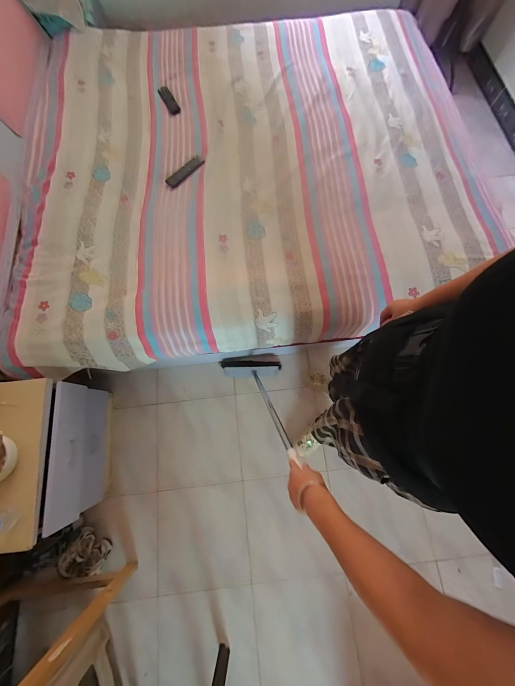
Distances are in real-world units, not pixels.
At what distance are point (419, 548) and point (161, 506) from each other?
45.66 inches

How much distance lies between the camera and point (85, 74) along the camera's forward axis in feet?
4.084

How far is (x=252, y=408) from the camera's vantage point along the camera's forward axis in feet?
4.180

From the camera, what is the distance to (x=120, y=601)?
1.076m

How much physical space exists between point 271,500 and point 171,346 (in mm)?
828

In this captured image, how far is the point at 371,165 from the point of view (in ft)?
3.526

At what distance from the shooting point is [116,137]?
1127 mm

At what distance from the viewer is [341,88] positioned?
1.265 metres

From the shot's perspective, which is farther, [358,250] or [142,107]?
[142,107]

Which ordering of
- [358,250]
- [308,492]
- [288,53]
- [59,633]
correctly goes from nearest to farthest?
[308,492], [358,250], [59,633], [288,53]

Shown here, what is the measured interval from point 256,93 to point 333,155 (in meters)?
0.505

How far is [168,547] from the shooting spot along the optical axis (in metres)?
1.133

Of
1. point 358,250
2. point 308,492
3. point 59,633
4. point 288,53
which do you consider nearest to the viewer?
point 308,492

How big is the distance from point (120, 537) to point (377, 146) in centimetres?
202.7

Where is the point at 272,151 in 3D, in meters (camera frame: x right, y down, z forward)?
(0.064, -0.830, 1.113)

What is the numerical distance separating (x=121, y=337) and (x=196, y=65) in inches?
54.48

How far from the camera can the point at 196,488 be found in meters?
1.188

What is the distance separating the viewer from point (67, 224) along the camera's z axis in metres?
1.012

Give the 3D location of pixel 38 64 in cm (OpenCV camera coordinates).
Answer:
(-113.8, -145.0, 133.7)

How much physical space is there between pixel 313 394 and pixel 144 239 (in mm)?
1027

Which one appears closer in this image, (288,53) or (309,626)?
(309,626)

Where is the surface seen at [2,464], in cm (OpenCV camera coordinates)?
(-77.4, 36.8, 78.1)

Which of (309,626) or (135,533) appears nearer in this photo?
(309,626)
